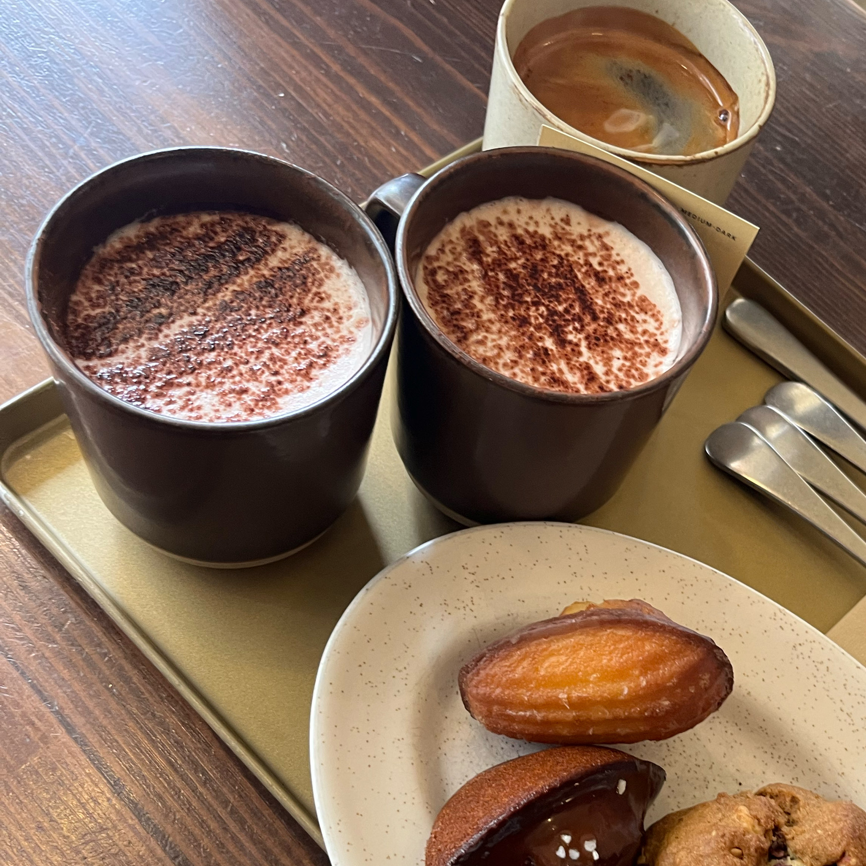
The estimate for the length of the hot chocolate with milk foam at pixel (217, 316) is 76 millimetres.
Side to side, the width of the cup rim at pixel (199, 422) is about 86 millimetres.
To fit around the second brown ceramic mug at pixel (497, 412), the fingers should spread 99 millimetres.
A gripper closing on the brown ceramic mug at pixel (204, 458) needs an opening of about 82 millimetres.
